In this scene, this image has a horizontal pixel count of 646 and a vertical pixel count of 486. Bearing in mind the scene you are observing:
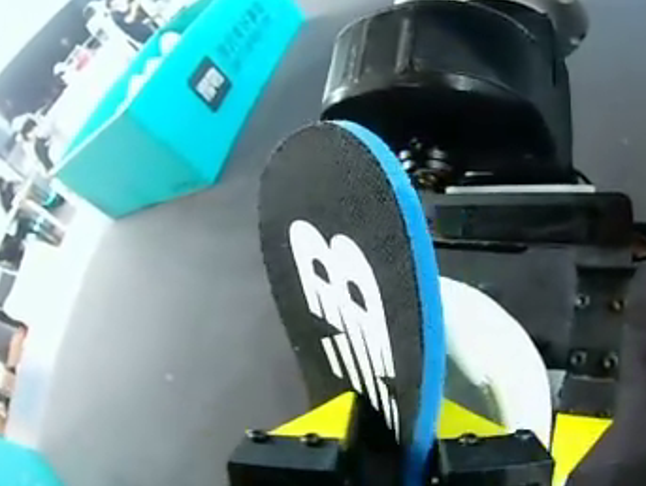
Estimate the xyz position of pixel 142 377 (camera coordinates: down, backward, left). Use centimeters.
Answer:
(13.0, -35.2, 18.4)

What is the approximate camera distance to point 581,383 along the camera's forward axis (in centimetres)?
10.5

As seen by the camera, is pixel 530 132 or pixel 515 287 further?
pixel 515 287

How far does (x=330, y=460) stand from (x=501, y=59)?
10.1 centimetres

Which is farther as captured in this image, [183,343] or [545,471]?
[183,343]

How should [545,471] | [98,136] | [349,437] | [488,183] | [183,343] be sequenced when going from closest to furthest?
[545,471] → [349,437] → [488,183] → [183,343] → [98,136]

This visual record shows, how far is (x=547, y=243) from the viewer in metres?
0.119

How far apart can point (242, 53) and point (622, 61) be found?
444 mm

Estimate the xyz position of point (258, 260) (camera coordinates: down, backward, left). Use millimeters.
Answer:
(15, -330, 54)

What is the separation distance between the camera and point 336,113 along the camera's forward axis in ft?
0.340

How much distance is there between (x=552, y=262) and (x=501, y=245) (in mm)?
81

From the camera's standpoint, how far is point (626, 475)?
116 mm

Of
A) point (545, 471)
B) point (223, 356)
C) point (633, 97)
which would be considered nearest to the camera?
point (545, 471)

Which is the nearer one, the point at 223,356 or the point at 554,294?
the point at 554,294

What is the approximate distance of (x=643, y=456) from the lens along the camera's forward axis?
11.6 centimetres

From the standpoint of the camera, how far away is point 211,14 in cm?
44.0

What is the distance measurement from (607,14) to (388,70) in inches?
13.18

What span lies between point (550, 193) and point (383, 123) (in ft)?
0.210

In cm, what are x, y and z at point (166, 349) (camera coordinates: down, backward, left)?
(9.9, -34.9, 15.1)

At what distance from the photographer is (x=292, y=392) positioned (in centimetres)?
24.7

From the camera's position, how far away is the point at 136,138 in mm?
391

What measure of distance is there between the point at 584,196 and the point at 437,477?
98 millimetres

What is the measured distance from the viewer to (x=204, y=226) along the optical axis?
0.413m
